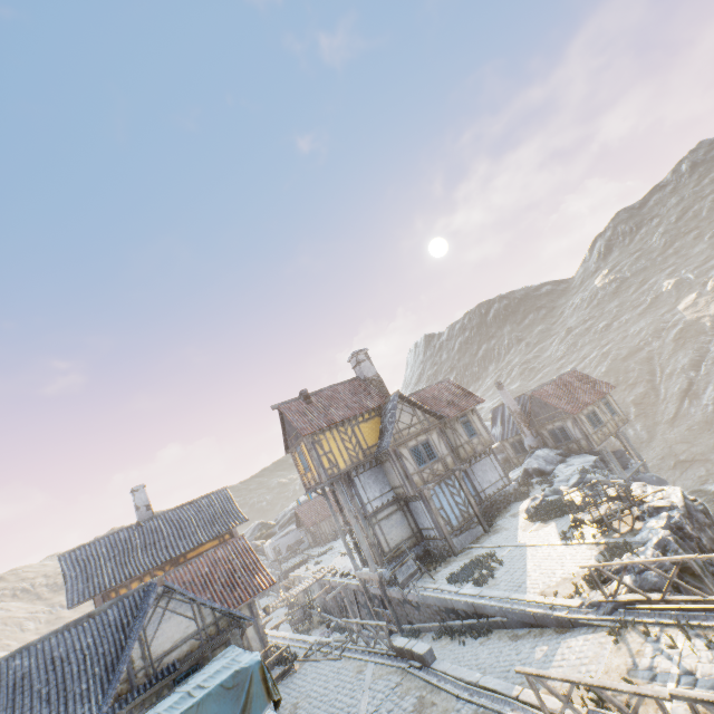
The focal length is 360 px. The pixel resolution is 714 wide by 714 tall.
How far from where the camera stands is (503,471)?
1029 inches

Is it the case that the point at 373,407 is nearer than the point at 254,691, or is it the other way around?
the point at 254,691

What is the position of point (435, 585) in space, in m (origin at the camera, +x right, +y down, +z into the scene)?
(3.87, 11.21, 17.55)

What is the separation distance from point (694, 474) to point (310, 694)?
4207cm

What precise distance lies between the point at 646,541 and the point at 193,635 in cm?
1677

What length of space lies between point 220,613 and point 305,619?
71.8ft

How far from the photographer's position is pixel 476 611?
567 inches

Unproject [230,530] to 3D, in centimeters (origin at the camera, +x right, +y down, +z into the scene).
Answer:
(-874, 1197, 2464)

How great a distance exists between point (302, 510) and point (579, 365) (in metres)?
60.7

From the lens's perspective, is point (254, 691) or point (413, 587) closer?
point (254, 691)

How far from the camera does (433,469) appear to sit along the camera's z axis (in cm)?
2258

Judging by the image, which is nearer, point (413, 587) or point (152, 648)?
point (152, 648)

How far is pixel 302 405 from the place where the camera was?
977 inches

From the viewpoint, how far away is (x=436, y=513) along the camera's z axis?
21047mm

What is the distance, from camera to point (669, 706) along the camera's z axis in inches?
272

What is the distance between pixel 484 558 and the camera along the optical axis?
17.7 m

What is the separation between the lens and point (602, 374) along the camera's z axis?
61.8m

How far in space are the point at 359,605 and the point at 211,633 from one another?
14318 millimetres

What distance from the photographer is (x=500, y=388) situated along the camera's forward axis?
110 feet

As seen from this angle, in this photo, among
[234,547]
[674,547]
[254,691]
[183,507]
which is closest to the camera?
[254,691]

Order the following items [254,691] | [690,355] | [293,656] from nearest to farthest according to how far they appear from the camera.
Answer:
[254,691], [293,656], [690,355]

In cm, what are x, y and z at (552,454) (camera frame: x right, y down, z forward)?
(1590, 793, 2898)

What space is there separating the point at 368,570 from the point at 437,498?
6197 millimetres
